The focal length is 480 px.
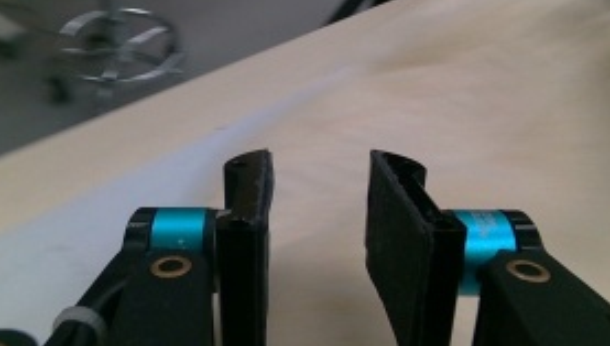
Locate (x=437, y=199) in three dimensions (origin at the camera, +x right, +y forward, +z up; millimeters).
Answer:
(96, 359, -19)

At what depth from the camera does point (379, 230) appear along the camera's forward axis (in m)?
0.11

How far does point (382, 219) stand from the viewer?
0.352 feet

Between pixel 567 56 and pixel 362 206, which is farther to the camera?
pixel 567 56

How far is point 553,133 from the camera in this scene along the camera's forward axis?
1.413 ft

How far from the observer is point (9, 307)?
261mm

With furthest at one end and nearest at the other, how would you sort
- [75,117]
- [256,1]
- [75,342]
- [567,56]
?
[256,1] > [75,117] > [567,56] > [75,342]

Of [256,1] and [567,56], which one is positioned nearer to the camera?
[567,56]

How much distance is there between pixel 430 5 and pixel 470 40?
73 mm

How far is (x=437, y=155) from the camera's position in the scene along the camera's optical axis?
390mm

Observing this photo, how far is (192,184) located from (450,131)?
0.724ft

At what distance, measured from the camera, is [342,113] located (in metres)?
0.41

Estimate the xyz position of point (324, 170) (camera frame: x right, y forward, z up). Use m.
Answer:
(0.014, 0.361, 0.002)

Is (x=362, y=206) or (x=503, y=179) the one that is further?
(x=503, y=179)

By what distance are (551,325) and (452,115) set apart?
384mm

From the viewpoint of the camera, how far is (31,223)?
0.971 feet

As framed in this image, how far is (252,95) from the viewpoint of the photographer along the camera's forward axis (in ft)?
1.37

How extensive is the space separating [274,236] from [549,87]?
1.067ft

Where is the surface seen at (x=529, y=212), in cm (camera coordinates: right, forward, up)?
(16.5, 36.5, -2.9)

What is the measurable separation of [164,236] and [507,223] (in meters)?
0.06

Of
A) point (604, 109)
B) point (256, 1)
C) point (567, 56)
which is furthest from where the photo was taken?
point (256, 1)

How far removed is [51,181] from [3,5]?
1534mm

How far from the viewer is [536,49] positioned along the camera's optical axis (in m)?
0.52
